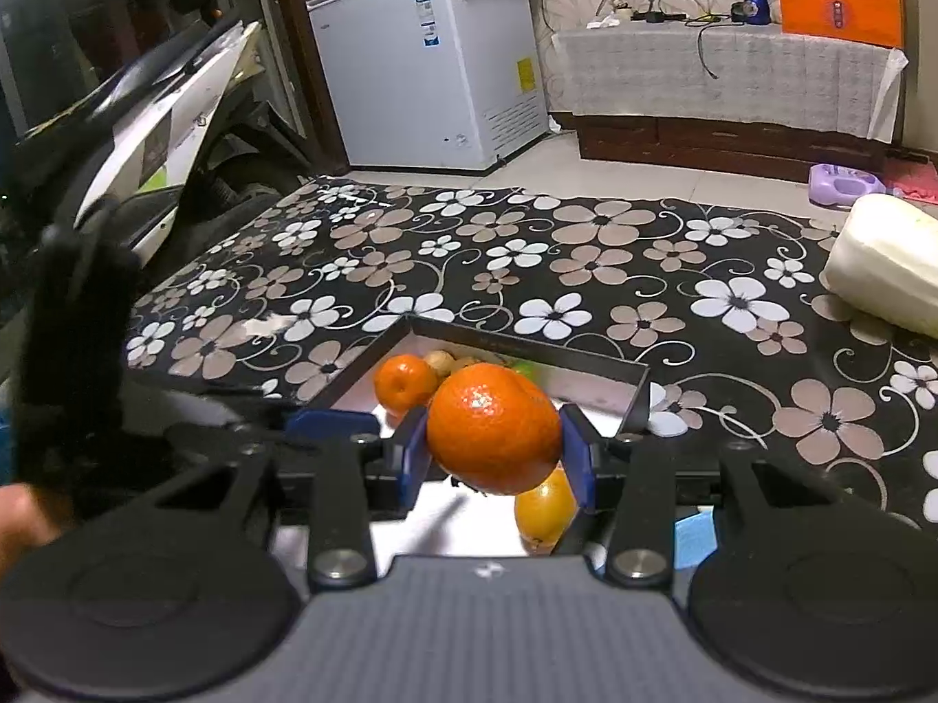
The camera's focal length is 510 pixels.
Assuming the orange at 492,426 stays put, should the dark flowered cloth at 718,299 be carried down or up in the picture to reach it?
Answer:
Down
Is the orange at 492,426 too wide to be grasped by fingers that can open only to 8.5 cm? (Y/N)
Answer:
N
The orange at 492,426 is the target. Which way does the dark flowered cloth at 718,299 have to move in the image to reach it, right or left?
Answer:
Left
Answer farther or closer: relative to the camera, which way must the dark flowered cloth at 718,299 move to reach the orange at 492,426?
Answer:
Closer
